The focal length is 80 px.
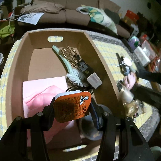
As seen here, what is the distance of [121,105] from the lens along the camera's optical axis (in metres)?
0.147

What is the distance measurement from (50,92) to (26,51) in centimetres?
16.4

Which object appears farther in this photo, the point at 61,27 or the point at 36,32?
the point at 61,27

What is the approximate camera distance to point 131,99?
0.763 feet

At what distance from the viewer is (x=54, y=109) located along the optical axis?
8.3 cm

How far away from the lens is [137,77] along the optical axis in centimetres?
35.1

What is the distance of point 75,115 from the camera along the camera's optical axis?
0.096 metres

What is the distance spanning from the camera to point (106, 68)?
0.186 meters

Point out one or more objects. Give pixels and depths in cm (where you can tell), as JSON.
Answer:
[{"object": "small grey block", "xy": [94, 80], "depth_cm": 19.2}, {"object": "sauce packet", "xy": [72, 106], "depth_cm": 9.1}, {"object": "pale green brush", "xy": [72, 73], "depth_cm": 21.6}, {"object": "gold wire ornament", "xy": [69, 54]}, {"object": "pink cloth", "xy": [38, 99], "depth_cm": 12.7}, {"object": "cardboard box", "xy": [90, 51], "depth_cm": 23.6}]

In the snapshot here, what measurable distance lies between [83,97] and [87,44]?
0.691 feet

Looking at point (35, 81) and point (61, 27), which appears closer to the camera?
point (35, 81)

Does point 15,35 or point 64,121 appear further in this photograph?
point 15,35

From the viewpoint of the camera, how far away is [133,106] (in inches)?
8.97

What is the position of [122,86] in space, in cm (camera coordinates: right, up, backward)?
(15.3, -2.0, -24.5)

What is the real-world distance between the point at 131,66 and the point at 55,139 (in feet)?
1.397

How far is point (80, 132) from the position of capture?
0.137m

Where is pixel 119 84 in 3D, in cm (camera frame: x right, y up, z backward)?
(14.1, -1.5, -25.3)

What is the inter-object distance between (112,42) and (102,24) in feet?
1.644
